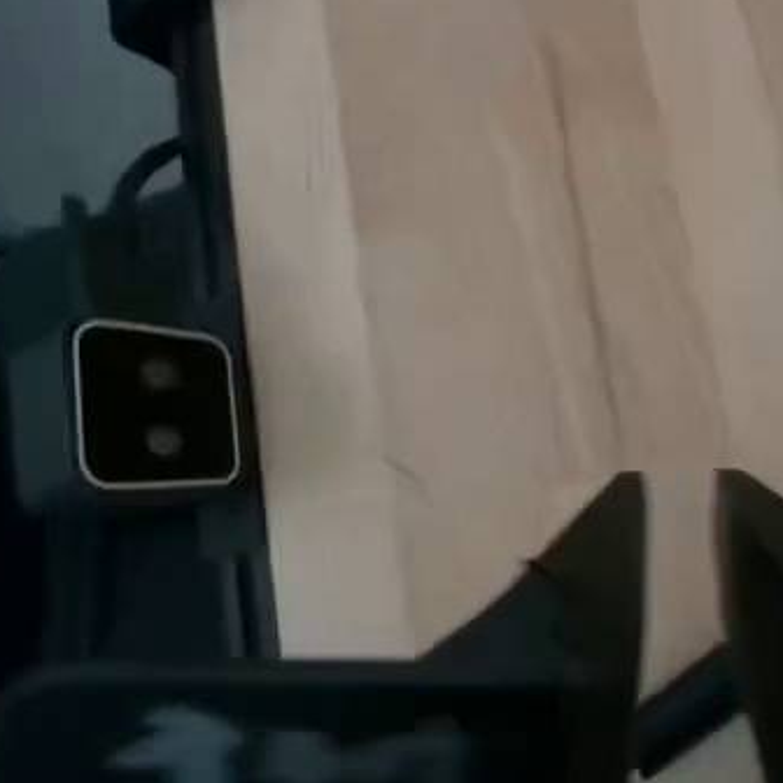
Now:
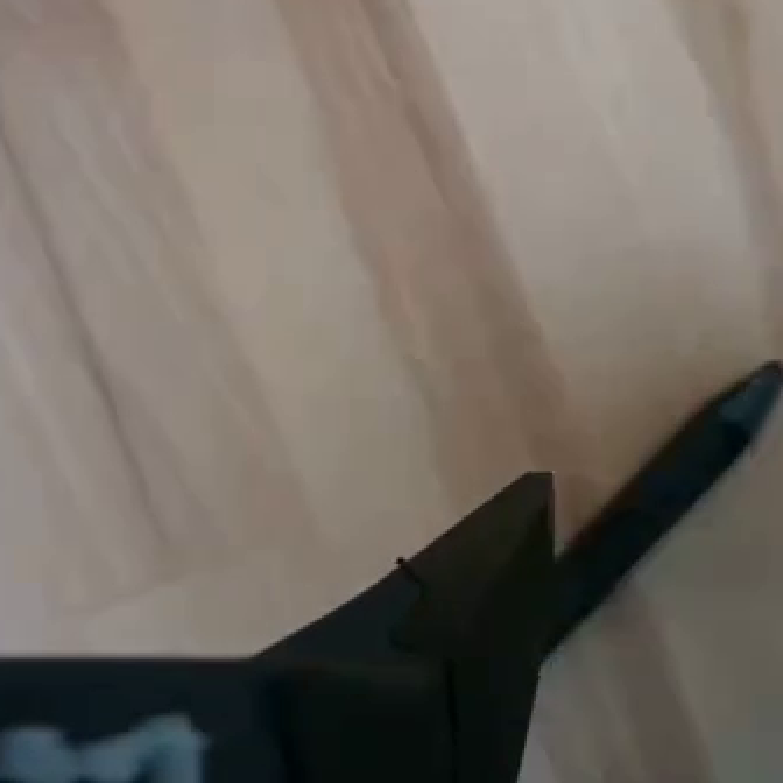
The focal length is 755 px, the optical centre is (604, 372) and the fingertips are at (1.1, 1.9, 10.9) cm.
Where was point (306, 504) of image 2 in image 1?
[729, 431]
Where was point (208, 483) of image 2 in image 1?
[661, 406]
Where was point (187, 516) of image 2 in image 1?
[641, 428]
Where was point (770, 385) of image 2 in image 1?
out of view
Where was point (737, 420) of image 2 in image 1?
out of view
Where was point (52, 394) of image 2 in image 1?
[562, 332]
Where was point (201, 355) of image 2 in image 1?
[672, 317]
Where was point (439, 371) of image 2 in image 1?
out of view
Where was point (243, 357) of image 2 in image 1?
[702, 322]
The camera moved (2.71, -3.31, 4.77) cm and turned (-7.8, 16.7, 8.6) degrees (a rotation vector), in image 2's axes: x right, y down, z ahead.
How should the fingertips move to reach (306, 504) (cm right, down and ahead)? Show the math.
Same point in image 1: (729, 431)
Lens distortion: small
With the camera's turn undone = (729, 431) rotated by (7.8, -16.7, -8.6) degrees = (507, 325)
Disparity in x = 507 - 306 = 201 px
Pixels from centre = 507 - 604 = -97 px
Depth = (focal length × move right - pixels from centre × move ahead) / disparity = (755 × 2.71 - (-97) × 4.77) / 201 = (2046.05 - (-462.69)) / 201 = 2508.74 / 201 = 12.5 cm
Right of the camera = (x - centre x) × depth / focal length = (306 - 604) × 12.5 / 755 = -4.9 cm
Down from the camera = (y - centre y) × depth / focal length = (504 - 372) × 12.5 / 755 = 2.2 cm
Offset = (right, down, depth) - fingertips = (-4.9, 2.2, 12.5) - (1.1, 1.9, 10.9) = (-6.0, 0.3, 1.6) cm
Between the fingers? no
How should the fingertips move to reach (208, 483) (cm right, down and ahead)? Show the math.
Same point in image 1: (661, 406)
Lens distortion: small
With the camera's turn undone = (661, 406) rotated by (7.8, -16.7, -8.6) degrees = (435, 310)
Disparity in x = 435 - 208 = 227 px
Pixels from centre = 435 - 604 = -169 px
Depth = (focal length × move right - pixels from centre × move ahead) / disparity = (755 × 2.71 - (-169) × 4.77) / 227 = (2046.05 - (-806.13)) / 227 = 2852.18 / 227 = 12.6 cm
Right of the camera = (x - centre x) × depth / focal length = (208 - 604) × 12.6 / 755 = -6.6 cm
Down from the camera = (y - centre y) × depth / focal length = (483 - 372) × 12.6 / 755 = 1.9 cm
Offset = (right, down, depth) - fingertips = (-6.6, 1.9, 12.6) - (1.1, 1.9, 10.9) = (-7.7, 0.0, 1.7) cm
Between the fingers? no
